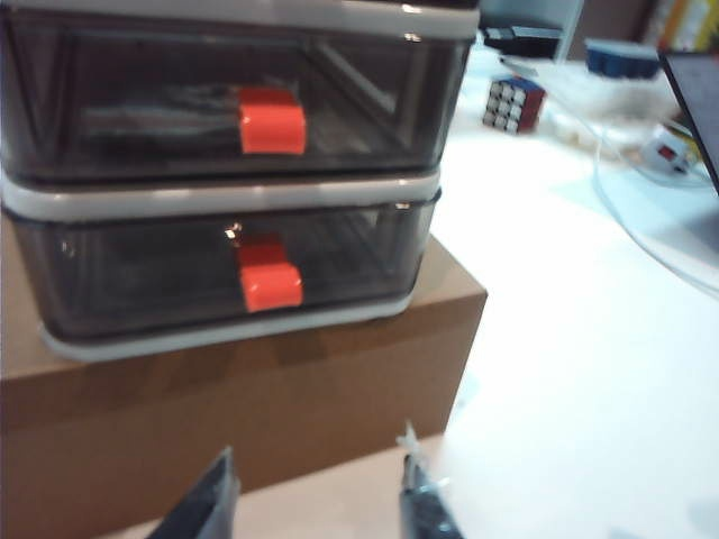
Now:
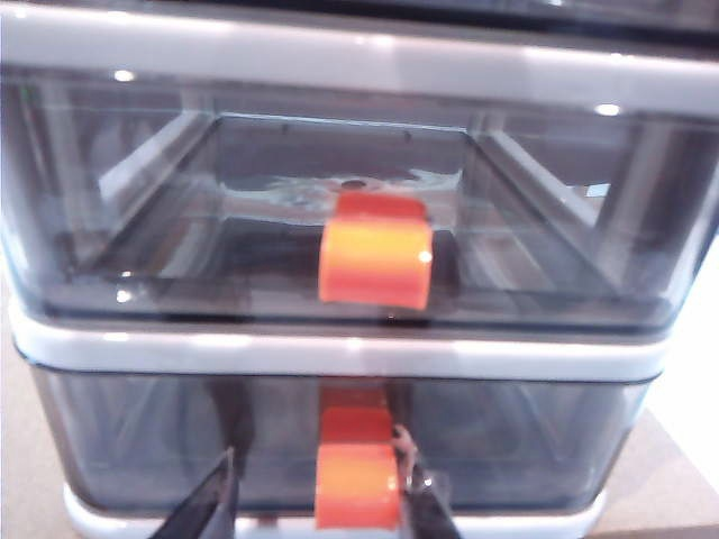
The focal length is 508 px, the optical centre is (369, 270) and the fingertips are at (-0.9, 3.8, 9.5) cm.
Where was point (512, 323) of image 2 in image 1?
[353, 170]
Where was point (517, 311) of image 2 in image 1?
[353, 161]
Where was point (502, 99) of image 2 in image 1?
[332, 30]
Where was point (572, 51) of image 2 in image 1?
[369, 3]
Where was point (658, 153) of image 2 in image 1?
[422, 64]
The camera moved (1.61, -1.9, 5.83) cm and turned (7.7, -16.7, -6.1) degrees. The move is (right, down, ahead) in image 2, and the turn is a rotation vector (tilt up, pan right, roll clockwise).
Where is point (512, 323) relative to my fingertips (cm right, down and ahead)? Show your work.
In image 1: (353, 170)
Lens distortion: small
Without the rotation = (353, 170) rotated by (-7.7, 16.7, 6.1) degrees = (510, 244)
Shift in y = 244 − 323 = -79 px
Pixels from centre = 244 − 270 = -26 px
Depth = (focal length × move down − pixels from centre × move ahead) / shift = (508 × (-1.9) − (-26) × 5.83) / (-79) = (-965.2 − (-151.58)) / (-79) = -813.62 / (-79) = 10.3 cm
Right of the camera = (x − centre x) × depth / focal length = (512 − 369) × 10.3 / 508 = 2.9 cm
Down from the camera = (y − centre y) × depth / focal length = (323 − 270) × 10.3 / 508 = 1.1 cm
From the fingertips = (right, down, depth) − fingertips = (2.9, 1.1, 10.3) − (-0.9, 3.8, 9.5) = (3.8, -2.7, 0.8) cm
Would the fingertips close on that exact spot? no
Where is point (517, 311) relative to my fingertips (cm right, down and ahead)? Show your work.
In image 1: (353, 161)
Lens distortion: small
Without the rotation = (353, 161) rotated by (-7.7, 16.7, 6.1) degrees = (511, 235)
Shift in y = 235 − 311 = -76 px
Pixels from centre = 235 − 270 = -35 px
Depth = (focal length × move down − pixels from centre × move ahead) / shift = (508 × (-1.9) − (-35) × 5.83) / (-76) = (-965.2 − (-204.05)) / (-76) = -761.15 / (-76) = 10.0 cm
Right of the camera = (x − centre x) × depth / focal length = (517 − 369) × 10.0 / 508 = 2.9 cm
Down from the camera = (y − centre y) × depth / focal length = (311 − 270) × 10.0 / 508 = 0.8 cm
From the fingertips = (right, down, depth) − fingertips = (2.9, 0.8, 10.0) − (-0.9, 3.8, 9.5) = (3.8, -3.0, 0.5) cm
Would the fingertips close on that exact spot? no
